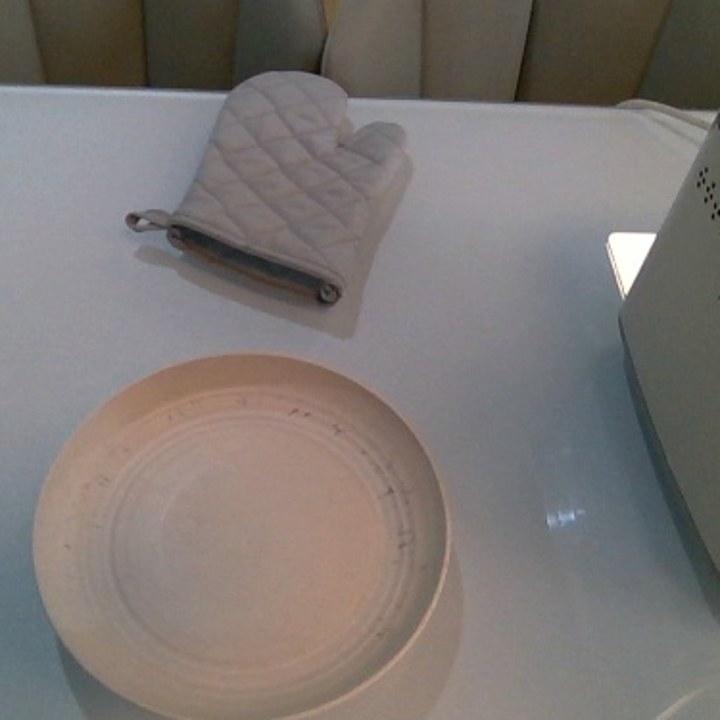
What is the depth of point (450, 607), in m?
0.427
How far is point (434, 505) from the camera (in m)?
0.428
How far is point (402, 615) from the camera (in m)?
0.393
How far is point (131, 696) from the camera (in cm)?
36.4
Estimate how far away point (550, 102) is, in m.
0.867
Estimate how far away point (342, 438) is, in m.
0.472
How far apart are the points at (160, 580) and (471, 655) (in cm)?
17.4
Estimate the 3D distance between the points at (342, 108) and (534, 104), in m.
0.323
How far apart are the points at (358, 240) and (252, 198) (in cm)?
9.0
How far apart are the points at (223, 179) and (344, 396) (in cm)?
23.1
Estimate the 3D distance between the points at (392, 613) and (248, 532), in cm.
9.2
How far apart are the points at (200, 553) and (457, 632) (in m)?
0.150
